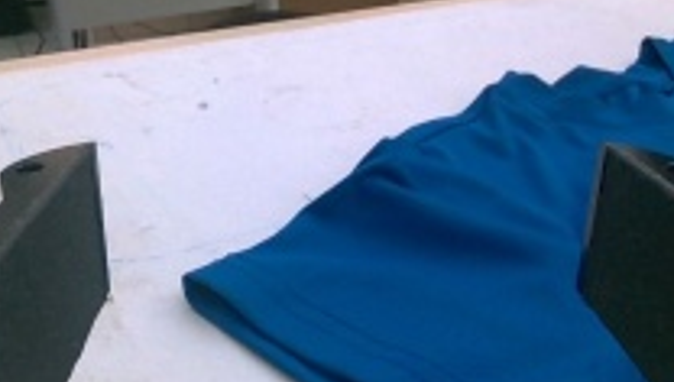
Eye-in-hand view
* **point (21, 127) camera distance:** 31.1 cm
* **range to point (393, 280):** 22.2 cm
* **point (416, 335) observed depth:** 20.0 cm
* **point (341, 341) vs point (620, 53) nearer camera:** point (341, 341)
